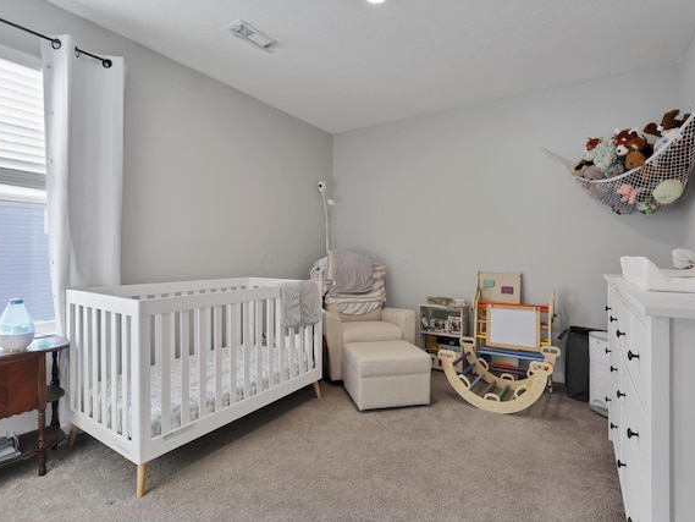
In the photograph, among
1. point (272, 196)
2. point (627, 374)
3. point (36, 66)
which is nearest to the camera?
point (627, 374)

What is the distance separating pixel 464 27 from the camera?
2136 mm

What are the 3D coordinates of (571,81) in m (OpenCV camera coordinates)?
(1.66, -1.33, 2.86)

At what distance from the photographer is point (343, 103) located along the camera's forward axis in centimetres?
323

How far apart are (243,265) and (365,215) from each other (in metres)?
1.40

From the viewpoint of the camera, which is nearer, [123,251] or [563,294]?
[123,251]

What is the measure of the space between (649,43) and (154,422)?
3430mm

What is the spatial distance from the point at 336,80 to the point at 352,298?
1.75m

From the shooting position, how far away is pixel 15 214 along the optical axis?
1889mm

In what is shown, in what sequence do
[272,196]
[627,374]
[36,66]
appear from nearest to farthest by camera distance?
[627,374]
[36,66]
[272,196]

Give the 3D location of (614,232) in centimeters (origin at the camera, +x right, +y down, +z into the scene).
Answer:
(193, -20, 279)

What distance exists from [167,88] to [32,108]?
802mm

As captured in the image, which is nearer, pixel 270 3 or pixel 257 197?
pixel 270 3

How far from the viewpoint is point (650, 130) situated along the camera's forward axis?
2.35 m

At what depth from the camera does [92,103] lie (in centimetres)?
204

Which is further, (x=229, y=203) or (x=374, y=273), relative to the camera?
(x=374, y=273)

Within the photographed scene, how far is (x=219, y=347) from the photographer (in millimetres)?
1894

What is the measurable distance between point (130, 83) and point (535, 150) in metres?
2.93

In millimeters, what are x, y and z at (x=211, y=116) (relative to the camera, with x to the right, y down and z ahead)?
(-1005, -1067, 2773)

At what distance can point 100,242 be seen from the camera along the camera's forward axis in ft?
6.80

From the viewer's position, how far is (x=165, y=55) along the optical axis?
2455 millimetres

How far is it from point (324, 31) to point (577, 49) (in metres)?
1.58

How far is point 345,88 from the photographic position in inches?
115
